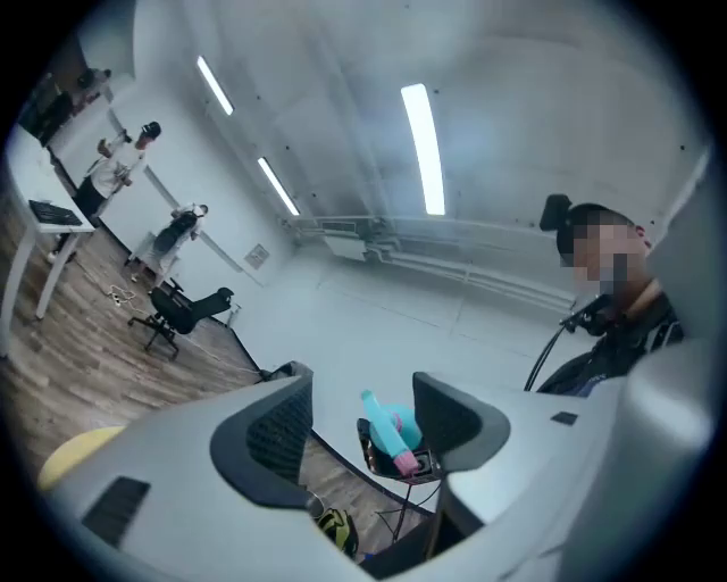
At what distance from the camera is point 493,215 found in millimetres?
2172

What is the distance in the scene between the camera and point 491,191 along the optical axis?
1933mm

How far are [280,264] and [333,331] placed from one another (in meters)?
3.220

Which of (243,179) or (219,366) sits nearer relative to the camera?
(219,366)

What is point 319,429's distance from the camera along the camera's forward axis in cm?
208.6

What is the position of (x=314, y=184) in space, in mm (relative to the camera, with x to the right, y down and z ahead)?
(-1094, -2220, 3322)

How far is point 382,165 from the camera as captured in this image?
235.9cm

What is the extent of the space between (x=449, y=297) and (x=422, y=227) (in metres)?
1.326

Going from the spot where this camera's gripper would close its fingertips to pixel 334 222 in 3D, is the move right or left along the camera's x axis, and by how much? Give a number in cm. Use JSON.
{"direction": "left", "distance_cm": 60.1}

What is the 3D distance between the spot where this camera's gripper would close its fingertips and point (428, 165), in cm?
189.6

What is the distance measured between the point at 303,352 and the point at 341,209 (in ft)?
10.017

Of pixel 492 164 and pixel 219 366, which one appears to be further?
pixel 219 366

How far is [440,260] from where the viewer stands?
2413mm

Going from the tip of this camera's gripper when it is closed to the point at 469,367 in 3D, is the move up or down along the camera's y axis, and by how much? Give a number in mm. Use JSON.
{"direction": "down", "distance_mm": 1029}

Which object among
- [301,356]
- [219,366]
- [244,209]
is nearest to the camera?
[219,366]

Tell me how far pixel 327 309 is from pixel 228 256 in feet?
9.919

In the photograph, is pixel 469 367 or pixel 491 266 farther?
pixel 491 266

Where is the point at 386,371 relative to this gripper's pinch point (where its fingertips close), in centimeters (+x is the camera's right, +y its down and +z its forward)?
(31.4, 117.1, 222.6)

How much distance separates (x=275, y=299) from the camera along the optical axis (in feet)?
13.795

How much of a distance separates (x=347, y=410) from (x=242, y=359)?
2.467 metres

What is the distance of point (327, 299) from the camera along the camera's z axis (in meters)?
3.570

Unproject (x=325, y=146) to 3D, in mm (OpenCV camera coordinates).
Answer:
(-679, -2451, 2451)

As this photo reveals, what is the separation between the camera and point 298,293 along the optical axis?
4019 millimetres

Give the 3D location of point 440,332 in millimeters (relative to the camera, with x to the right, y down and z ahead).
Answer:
(1129, 681, 2401)

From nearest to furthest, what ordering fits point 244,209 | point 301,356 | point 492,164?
point 492,164 < point 301,356 < point 244,209

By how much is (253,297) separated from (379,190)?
446.4cm

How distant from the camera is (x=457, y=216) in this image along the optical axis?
250.8cm
